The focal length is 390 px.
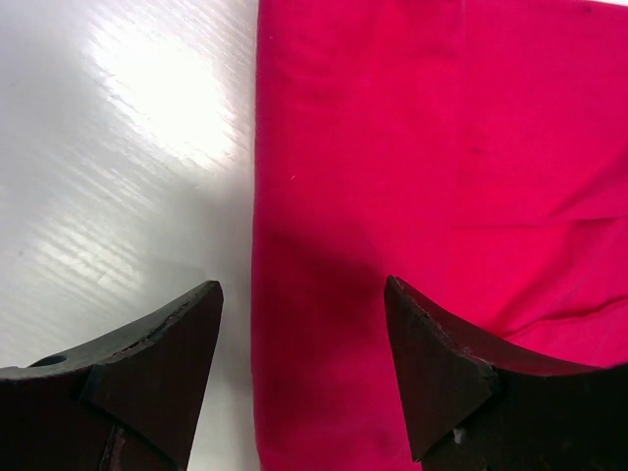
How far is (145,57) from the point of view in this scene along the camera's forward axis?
14.6 centimetres

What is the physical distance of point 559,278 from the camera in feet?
0.683

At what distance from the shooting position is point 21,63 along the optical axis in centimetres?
13.5

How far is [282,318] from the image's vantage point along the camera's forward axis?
170 millimetres

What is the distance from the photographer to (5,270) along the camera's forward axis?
14.2cm

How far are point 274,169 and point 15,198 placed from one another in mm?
96

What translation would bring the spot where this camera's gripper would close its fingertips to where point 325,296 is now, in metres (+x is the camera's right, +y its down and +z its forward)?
(0.009, 0.007, 0.023)

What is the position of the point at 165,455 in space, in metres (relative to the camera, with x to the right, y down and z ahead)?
(-0.037, 0.053, 0.094)

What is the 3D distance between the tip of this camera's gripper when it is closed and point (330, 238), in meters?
0.029

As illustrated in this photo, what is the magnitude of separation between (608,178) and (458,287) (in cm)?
10.6

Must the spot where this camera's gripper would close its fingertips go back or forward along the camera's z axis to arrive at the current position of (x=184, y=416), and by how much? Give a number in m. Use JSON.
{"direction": "back", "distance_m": 0.041}

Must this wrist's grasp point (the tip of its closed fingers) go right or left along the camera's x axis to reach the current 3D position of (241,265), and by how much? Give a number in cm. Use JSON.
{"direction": "left", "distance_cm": 2.7}

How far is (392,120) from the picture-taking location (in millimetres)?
172

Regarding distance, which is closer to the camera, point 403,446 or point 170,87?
point 170,87

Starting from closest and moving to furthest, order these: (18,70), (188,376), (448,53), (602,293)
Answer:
1. (188,376)
2. (18,70)
3. (448,53)
4. (602,293)

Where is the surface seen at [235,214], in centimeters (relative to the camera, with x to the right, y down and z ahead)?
(-3.4, -1.0, 16.3)

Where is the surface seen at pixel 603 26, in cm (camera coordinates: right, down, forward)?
(14.7, -10.8, 19.6)

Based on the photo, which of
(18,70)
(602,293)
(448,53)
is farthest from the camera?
(602,293)

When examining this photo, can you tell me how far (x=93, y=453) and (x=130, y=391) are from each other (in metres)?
0.012

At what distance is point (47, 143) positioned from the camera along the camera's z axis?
140 mm

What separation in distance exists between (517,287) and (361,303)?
9.0 cm

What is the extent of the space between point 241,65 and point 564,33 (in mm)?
160

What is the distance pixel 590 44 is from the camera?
0.195 meters

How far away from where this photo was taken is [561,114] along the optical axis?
0.197m

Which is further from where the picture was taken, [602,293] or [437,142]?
[602,293]

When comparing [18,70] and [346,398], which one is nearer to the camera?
[18,70]

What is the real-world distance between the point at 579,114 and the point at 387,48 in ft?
0.370
